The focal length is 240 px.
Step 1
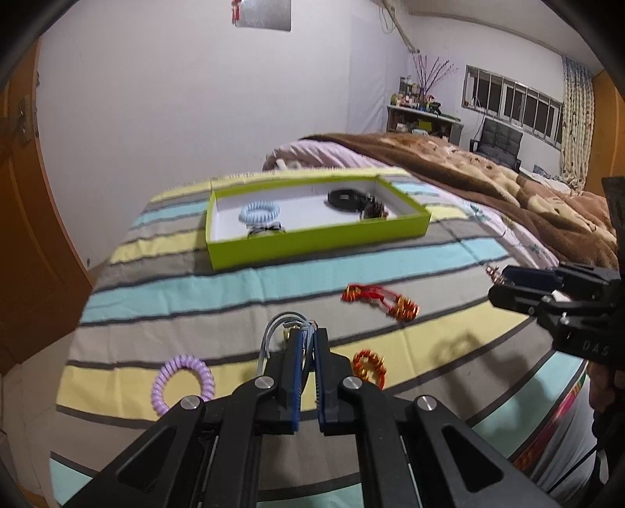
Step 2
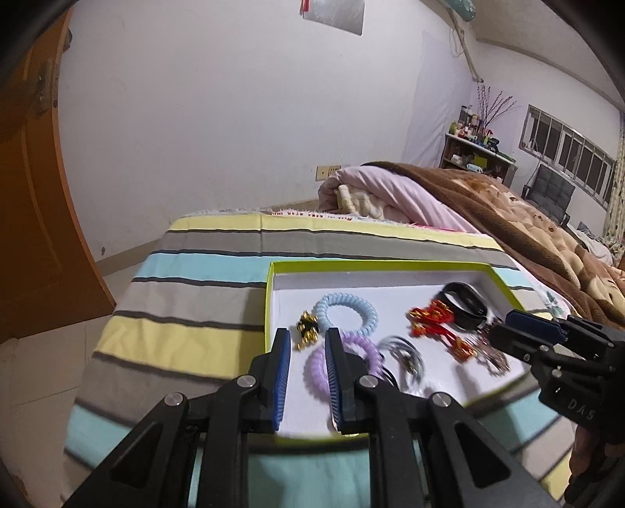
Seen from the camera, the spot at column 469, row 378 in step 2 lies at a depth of 16.5 cm.
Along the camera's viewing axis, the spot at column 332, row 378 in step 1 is 8.1 cm out.
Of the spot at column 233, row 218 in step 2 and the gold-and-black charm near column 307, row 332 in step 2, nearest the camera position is the gold-and-black charm near column 307, row 332 in step 2.
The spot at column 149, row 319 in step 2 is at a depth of 18.2 cm.
